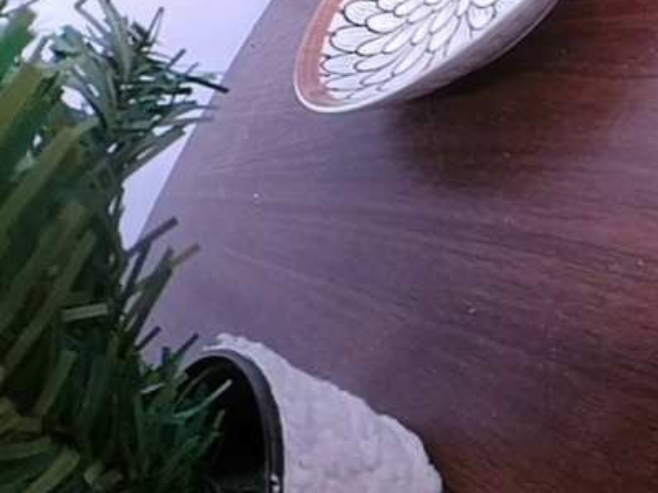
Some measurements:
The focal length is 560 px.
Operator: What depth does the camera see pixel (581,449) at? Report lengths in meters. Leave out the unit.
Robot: 0.128
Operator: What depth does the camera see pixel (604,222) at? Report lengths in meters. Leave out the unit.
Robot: 0.153
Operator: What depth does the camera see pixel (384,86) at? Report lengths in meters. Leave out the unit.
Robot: 0.270
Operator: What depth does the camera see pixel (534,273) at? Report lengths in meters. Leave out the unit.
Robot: 0.166
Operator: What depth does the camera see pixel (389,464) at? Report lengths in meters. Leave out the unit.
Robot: 0.141
